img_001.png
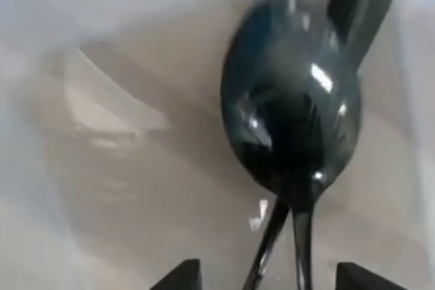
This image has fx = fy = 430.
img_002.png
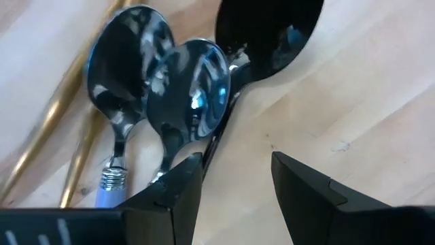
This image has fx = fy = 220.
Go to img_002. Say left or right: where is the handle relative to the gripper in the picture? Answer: left
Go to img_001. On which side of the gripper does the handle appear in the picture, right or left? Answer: right
